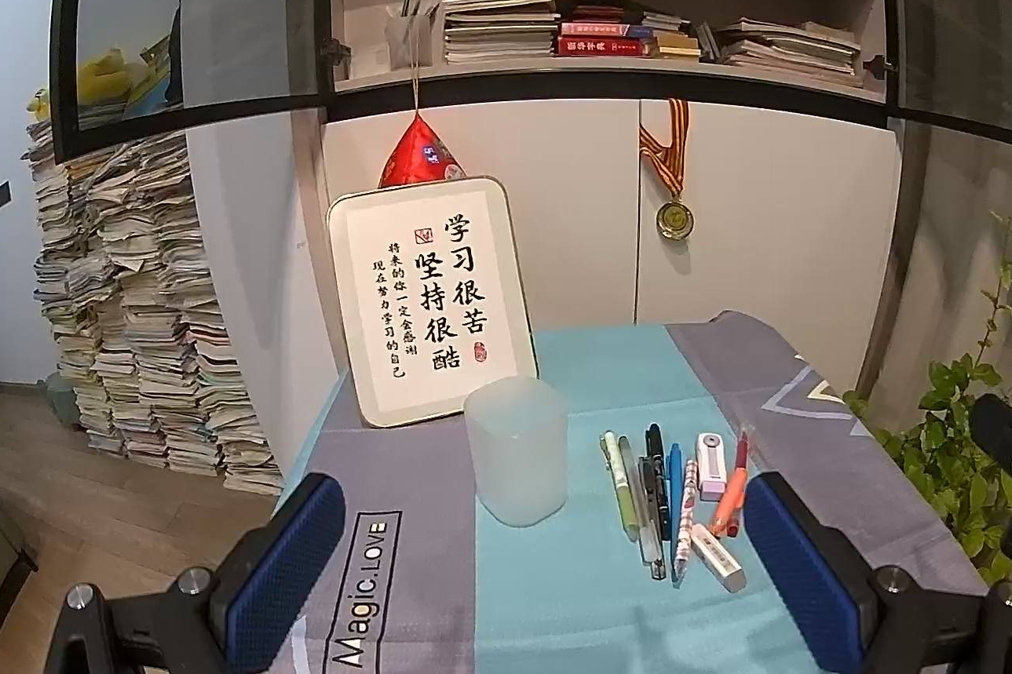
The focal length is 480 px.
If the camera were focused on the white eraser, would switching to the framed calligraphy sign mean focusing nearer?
No
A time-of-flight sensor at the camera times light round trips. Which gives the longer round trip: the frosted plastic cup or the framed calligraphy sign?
The framed calligraphy sign
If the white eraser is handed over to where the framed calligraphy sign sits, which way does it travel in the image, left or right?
Left
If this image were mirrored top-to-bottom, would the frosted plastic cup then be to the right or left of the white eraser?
Left
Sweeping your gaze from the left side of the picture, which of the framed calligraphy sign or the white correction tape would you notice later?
The white correction tape
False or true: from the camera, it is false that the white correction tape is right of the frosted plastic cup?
False
